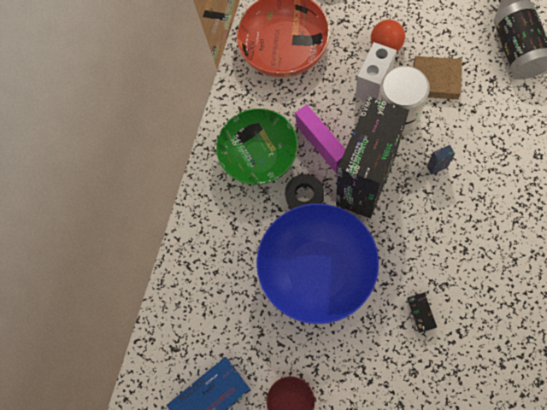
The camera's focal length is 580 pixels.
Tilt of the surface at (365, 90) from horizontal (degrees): 90
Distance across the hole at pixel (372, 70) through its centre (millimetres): 20
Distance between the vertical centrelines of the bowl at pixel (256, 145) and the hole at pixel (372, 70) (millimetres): 224
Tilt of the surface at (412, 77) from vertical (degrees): 90
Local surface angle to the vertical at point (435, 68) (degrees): 90
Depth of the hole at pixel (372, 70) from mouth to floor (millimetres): 10
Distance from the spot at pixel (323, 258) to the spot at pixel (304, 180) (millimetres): 131
